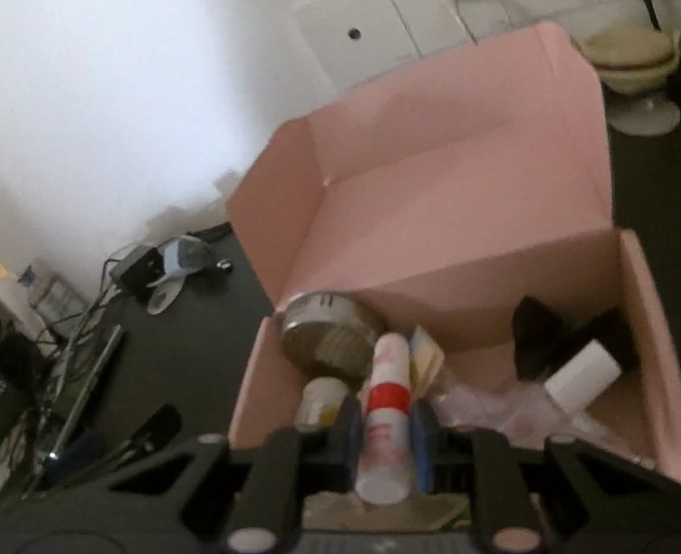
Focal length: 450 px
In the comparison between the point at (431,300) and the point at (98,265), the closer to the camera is the point at (431,300).
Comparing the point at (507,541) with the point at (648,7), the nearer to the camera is the point at (507,541).
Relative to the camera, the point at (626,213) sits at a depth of twenty-one centimetres.
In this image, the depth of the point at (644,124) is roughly twenty-five centimetres.
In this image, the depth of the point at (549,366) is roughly sixteen centimetres.
